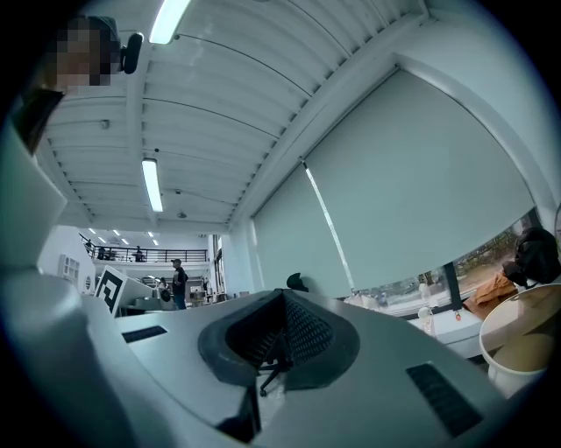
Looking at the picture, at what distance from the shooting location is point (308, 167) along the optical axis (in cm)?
171.0

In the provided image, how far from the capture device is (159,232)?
2.53 metres

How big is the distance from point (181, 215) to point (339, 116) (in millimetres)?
2969

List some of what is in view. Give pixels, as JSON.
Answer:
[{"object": "basket", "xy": [524, 342]}]

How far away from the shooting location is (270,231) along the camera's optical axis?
7.723ft

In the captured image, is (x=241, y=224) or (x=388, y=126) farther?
(x=241, y=224)

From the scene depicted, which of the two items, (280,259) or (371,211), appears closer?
(371,211)

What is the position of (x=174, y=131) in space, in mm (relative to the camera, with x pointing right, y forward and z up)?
(-1429, 1232, 1258)

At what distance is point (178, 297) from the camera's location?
2.45m

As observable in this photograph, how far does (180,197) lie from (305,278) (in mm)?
2763

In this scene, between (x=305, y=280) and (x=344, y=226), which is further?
(x=305, y=280)

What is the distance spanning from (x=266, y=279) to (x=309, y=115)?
2.65m

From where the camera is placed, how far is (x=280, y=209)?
7.129 ft

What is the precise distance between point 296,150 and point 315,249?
4.531 feet

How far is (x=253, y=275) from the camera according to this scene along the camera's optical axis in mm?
2456

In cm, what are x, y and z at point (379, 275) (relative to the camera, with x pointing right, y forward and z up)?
(83.7, 95.5, -42.1)

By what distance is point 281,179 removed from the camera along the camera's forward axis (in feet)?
7.05

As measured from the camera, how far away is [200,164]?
5.963 ft
